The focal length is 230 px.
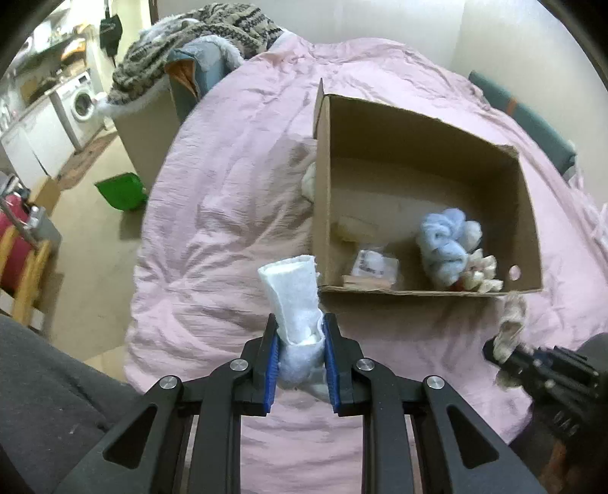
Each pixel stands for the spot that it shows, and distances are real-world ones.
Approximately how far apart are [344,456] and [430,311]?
0.181 m

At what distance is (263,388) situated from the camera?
0.069 meters

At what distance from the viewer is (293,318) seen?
0.095m

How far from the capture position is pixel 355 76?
0.756m

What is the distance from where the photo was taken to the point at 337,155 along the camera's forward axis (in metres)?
0.282

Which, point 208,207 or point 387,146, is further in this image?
point 208,207

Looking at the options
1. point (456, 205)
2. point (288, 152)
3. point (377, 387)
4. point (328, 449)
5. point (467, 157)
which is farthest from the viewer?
point (288, 152)

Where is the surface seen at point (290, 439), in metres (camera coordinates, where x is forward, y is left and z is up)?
(0.162, 0.010, -0.162)

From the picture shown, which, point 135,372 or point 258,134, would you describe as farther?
point 258,134

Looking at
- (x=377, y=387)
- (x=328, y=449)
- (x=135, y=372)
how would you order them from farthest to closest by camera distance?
(x=135, y=372) > (x=328, y=449) > (x=377, y=387)

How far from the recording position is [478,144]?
201 millimetres

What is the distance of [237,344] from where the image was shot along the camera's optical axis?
0.696ft

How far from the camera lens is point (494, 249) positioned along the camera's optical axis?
261 millimetres

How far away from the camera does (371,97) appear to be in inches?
24.56

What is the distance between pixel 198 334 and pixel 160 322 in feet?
0.165

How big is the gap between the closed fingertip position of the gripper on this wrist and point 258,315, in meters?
0.100

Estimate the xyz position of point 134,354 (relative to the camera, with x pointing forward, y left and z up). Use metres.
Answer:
(0.201, 0.191, -0.111)

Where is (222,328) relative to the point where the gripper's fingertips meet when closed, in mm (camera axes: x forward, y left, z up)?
(88, 79, -36)

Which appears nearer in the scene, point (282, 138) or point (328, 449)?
point (328, 449)

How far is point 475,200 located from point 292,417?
0.387m

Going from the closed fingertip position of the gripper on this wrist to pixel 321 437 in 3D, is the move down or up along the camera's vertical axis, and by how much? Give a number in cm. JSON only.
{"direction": "down", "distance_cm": 12.7}

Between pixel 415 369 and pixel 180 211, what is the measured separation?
33.7 cm

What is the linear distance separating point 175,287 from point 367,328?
0.737ft

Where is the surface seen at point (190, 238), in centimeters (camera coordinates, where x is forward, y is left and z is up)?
(27.6, 14.2, 2.6)

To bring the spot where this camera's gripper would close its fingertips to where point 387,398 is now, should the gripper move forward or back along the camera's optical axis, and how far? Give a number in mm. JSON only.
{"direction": "back", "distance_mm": 73}

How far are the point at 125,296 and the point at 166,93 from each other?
741 millimetres

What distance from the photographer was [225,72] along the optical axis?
46.0cm
